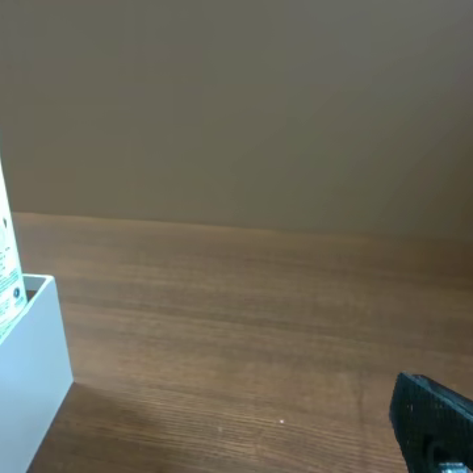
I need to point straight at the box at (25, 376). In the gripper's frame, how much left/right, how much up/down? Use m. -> left by 0.112 m, down by 0.124 m
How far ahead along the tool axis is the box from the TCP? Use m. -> around 0.137 m
